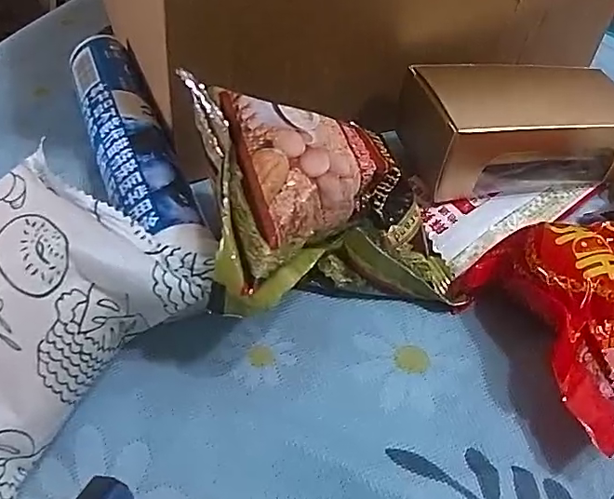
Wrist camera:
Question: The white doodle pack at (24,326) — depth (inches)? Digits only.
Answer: 5.2

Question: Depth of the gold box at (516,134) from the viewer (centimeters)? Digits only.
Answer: 19.5

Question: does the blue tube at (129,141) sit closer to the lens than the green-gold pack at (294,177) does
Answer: No.

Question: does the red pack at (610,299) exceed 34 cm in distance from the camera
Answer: No.

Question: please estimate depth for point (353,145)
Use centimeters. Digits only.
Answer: 16.9

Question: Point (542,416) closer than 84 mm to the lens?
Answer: No.

